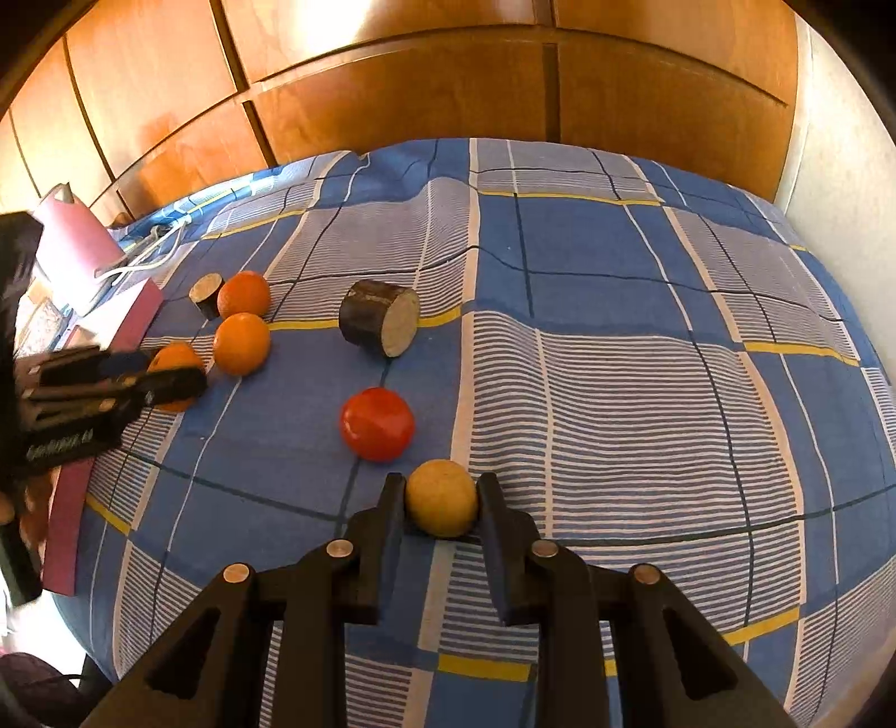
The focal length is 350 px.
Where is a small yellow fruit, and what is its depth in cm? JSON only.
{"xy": [442, 505], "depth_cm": 10.7}
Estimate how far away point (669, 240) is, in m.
0.202
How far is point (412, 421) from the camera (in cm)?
13.1
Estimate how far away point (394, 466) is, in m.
0.136
